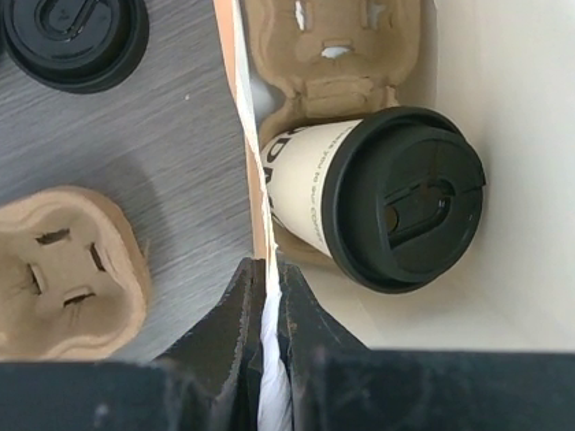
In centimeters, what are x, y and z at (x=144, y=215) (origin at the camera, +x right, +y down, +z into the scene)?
(-10.0, 0.0, 37.3)

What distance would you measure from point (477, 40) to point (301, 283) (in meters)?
0.182

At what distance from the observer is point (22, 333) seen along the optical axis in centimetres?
33.0

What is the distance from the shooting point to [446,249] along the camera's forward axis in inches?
8.67

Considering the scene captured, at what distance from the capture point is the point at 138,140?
364 millimetres

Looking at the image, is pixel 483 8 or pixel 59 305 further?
pixel 59 305

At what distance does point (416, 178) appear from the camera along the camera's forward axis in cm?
21.1

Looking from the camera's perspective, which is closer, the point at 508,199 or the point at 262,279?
the point at 262,279

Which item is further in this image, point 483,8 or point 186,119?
point 186,119

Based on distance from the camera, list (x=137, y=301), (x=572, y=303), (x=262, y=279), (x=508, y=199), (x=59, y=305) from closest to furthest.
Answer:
(x=262, y=279) → (x=572, y=303) → (x=508, y=199) → (x=137, y=301) → (x=59, y=305)

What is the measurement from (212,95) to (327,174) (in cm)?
17.8

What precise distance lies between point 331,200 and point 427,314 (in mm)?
82

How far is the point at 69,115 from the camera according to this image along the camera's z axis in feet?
1.172

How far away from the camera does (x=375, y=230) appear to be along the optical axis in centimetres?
20.0

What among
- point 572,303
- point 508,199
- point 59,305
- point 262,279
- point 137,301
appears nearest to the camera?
point 262,279

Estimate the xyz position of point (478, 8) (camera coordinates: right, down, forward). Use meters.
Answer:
(0.088, -0.095, 0.244)

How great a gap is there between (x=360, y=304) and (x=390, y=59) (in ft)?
0.422

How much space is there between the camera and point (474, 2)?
245 mm

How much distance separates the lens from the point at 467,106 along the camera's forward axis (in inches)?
10.22

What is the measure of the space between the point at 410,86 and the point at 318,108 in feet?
0.182

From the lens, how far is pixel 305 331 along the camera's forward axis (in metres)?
0.092

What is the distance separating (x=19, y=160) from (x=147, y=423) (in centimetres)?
37.4

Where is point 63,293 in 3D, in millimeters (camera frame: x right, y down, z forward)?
(-146, 51, 350)
